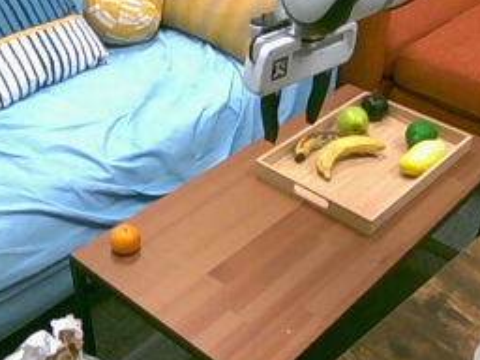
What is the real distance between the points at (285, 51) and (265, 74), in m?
0.043
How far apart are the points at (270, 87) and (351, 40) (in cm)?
16.2
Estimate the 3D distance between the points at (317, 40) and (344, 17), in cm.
17.1
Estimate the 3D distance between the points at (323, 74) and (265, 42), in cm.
15.0
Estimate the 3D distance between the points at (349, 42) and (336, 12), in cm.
26.4
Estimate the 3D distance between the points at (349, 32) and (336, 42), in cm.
2.5
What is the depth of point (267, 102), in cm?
105.9
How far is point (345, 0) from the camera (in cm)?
82.4
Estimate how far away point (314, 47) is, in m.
1.049
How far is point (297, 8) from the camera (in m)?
0.856
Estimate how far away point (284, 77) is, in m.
1.030
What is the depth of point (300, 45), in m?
1.023
